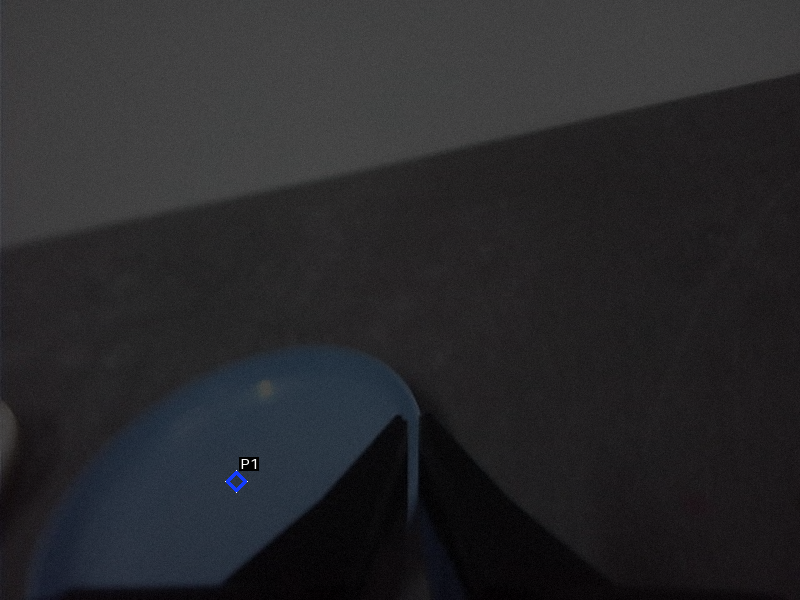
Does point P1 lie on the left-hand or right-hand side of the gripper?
left
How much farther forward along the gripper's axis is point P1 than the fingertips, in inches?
6
